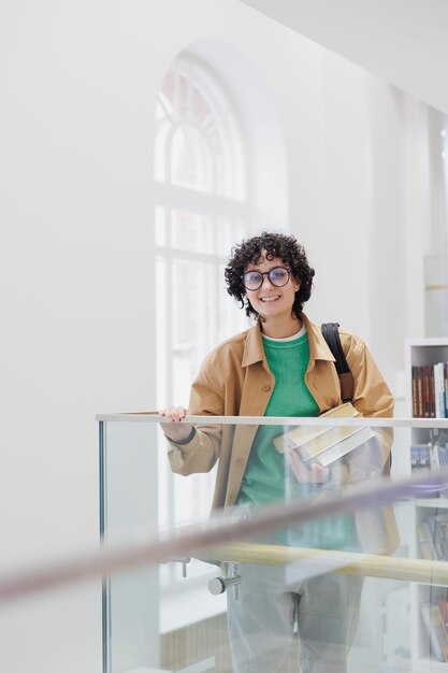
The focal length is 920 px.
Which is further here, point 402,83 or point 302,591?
point 402,83

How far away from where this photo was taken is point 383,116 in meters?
6.32

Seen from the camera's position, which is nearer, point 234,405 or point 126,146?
point 234,405

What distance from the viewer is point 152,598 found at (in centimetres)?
255

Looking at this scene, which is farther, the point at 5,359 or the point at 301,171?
the point at 301,171

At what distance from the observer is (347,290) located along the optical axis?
6.29 m

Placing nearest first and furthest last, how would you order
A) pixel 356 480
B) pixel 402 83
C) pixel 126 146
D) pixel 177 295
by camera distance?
pixel 356 480 → pixel 402 83 → pixel 126 146 → pixel 177 295

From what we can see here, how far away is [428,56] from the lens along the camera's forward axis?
3.65 meters

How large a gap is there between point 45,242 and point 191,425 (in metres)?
1.98

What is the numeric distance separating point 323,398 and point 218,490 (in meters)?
0.37

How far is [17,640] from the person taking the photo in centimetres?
397

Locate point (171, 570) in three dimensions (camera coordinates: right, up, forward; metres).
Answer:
(-0.12, -0.55, 2.17)

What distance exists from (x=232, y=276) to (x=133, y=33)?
2.61 meters

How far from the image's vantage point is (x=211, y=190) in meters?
5.97

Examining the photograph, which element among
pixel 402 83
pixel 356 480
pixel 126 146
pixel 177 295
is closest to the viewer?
pixel 356 480

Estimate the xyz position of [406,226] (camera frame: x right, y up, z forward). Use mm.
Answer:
(1302, 785, 6570)

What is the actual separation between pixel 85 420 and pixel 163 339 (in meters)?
1.23

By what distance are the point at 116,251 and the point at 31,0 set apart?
1239mm

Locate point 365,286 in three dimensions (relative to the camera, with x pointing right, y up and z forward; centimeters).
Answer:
(95, 34, 619)

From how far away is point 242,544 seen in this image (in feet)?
6.86

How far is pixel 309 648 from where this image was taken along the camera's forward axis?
2.33m

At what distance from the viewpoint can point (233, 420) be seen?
2.45 meters

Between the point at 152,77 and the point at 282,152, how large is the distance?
1335mm
